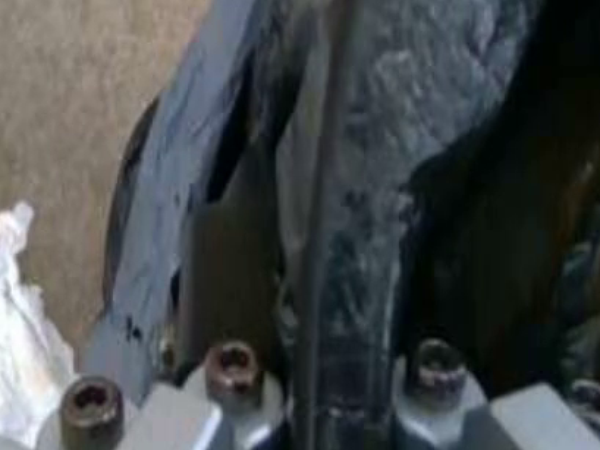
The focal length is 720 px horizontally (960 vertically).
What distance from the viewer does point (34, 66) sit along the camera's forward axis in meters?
0.364

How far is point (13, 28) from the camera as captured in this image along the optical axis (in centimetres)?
35.5

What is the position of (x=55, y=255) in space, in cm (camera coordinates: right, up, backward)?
(-13.1, -1.2, -36.9)

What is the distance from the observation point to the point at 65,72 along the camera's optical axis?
1.243 feet

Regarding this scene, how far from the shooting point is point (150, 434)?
0.082 m

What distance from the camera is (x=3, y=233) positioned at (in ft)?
1.086

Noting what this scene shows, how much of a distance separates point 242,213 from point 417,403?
38mm

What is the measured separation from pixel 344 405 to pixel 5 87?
31.0cm

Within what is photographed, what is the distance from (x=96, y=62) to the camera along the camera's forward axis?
39.5cm

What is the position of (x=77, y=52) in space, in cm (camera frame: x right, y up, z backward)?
(-12.5, 7.2, -38.5)

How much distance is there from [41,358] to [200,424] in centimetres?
27.5

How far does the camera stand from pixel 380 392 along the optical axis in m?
0.093

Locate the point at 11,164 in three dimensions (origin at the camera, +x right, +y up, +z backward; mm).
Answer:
(-148, 23, -351)

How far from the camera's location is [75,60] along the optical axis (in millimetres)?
384

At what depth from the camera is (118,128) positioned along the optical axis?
40.5 centimetres
